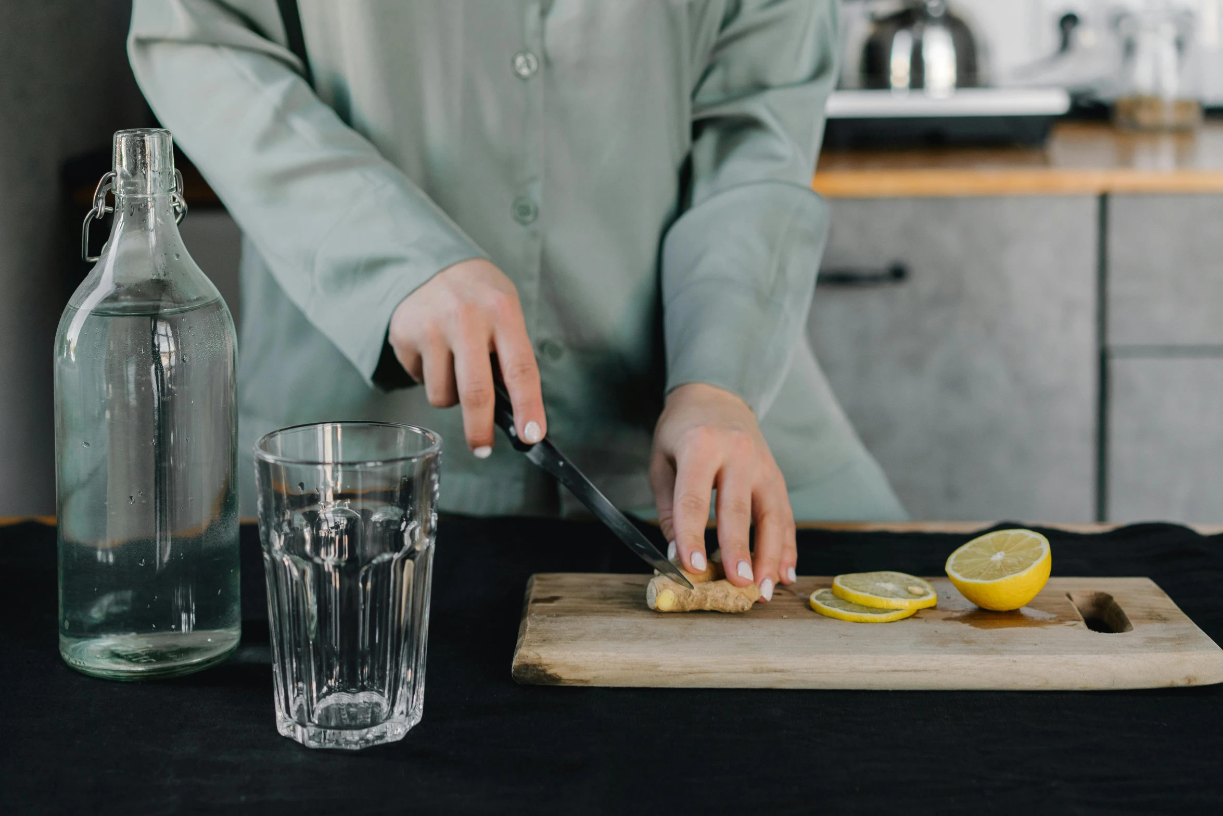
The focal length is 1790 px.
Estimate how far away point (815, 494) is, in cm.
144.0
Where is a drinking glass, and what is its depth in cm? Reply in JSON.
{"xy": [347, 576], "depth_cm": 90.7}
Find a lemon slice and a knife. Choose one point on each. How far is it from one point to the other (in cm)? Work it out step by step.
Lemon slice: at (854, 610), depth ≈ 104.3 cm
Knife: at (584, 491), depth ≈ 109.3 cm
Gap in the image plane ≈ 17.2 cm
Depth gap = 109.3 - 104.3 = 5.0 cm
Straight-line distance = √(gap in the image plane² + depth gap²) = √(17.2² + 5.0²) = 17.9 cm
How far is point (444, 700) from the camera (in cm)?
94.9
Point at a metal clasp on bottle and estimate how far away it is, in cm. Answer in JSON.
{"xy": [107, 208], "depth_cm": 100.1}
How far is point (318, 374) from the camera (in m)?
1.356
